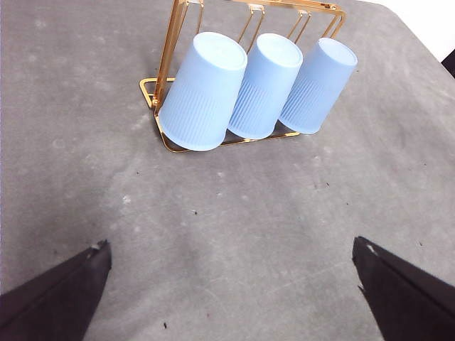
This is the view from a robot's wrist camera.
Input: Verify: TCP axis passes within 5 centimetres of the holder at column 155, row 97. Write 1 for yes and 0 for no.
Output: 0
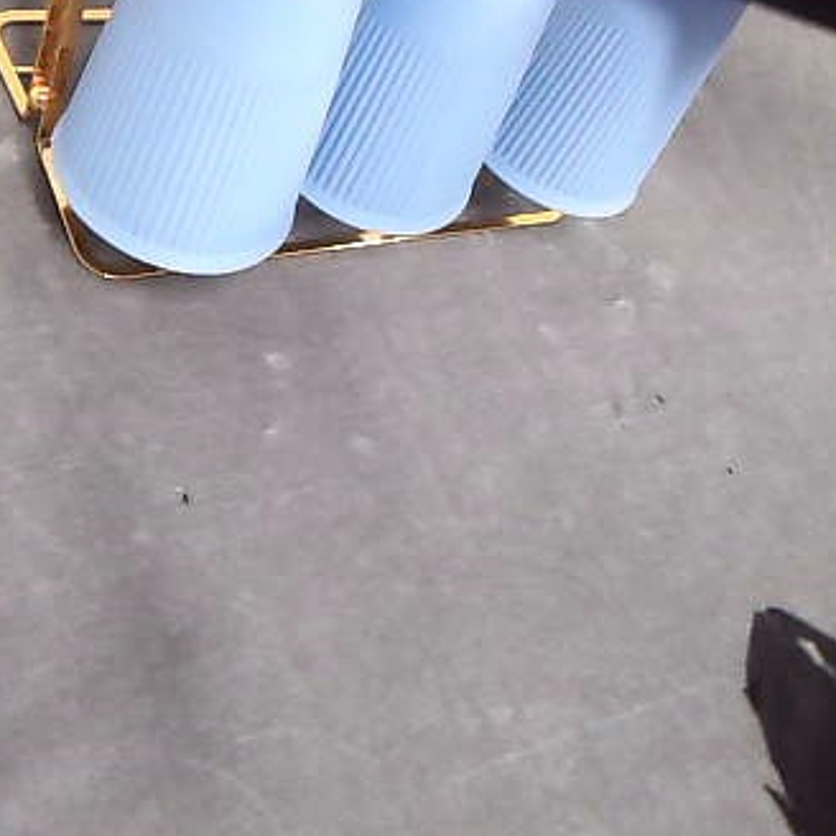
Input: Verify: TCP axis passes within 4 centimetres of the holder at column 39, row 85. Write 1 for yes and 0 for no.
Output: 0
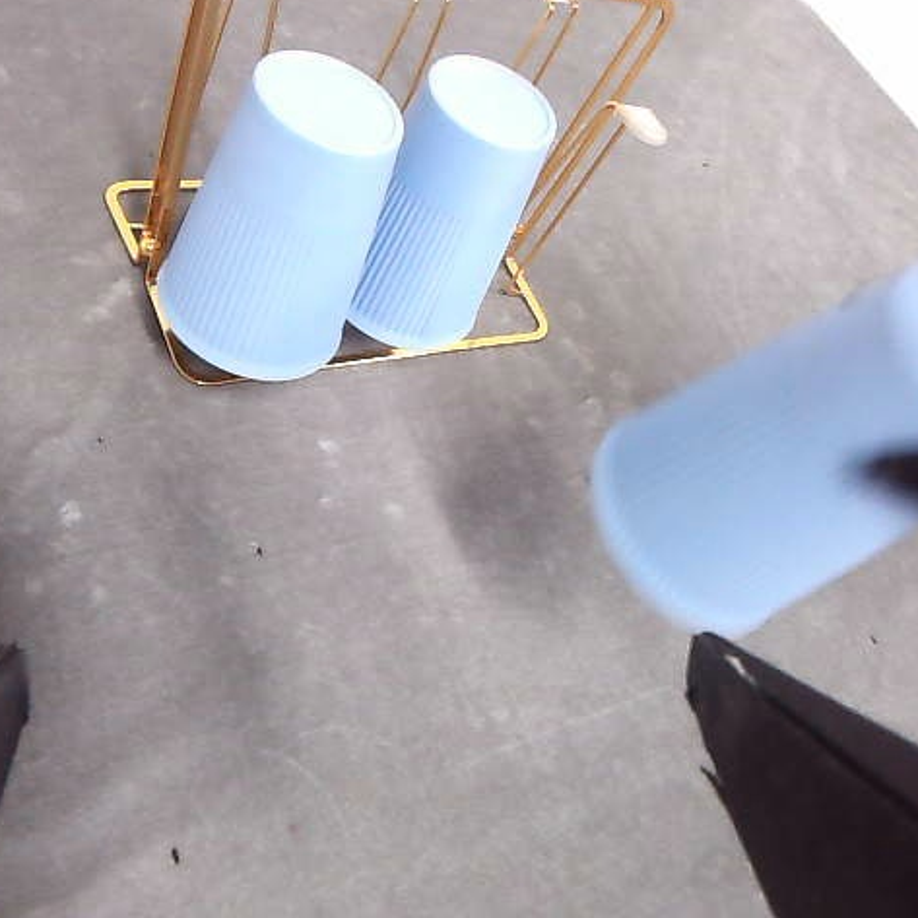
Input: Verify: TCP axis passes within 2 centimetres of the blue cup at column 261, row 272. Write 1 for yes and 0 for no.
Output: 0
